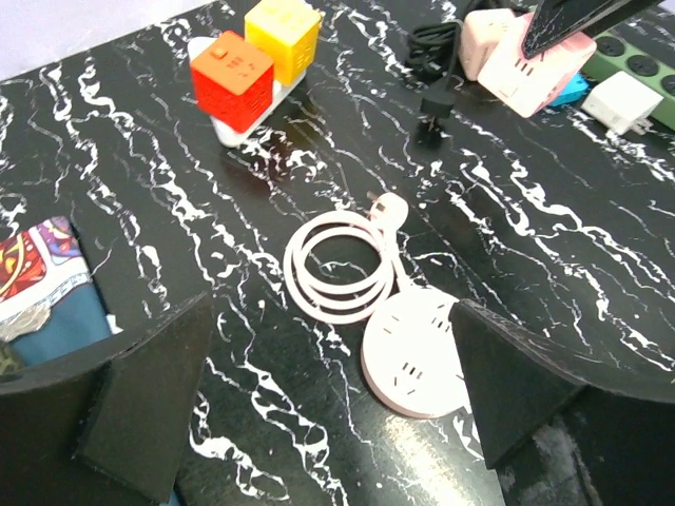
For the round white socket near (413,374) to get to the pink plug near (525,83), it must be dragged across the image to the right.
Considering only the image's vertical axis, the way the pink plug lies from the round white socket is up.
